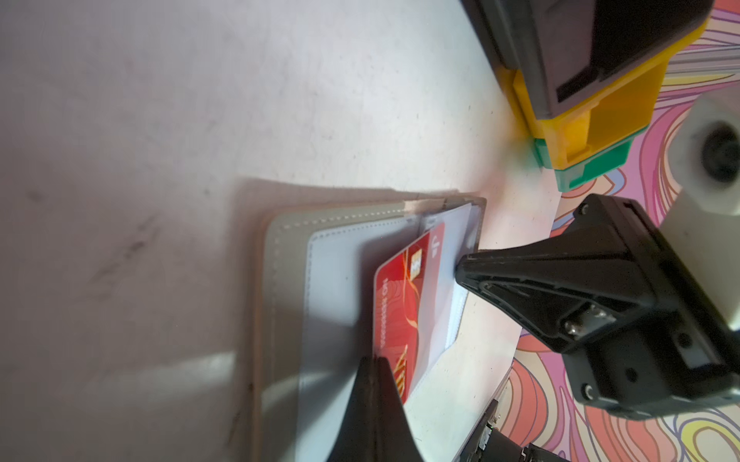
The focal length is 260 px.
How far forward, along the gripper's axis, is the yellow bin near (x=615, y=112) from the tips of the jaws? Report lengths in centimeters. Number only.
16.9
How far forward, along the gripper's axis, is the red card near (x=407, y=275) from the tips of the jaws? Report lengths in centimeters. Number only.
2.3
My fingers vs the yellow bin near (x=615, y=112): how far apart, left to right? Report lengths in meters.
right 0.207
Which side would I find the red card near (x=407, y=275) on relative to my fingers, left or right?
right
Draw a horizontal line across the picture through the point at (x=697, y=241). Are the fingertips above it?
no
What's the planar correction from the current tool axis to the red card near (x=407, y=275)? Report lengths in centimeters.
right 1.5; up 2.5
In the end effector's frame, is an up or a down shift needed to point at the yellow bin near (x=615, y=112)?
up
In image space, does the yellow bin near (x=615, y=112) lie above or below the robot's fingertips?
above
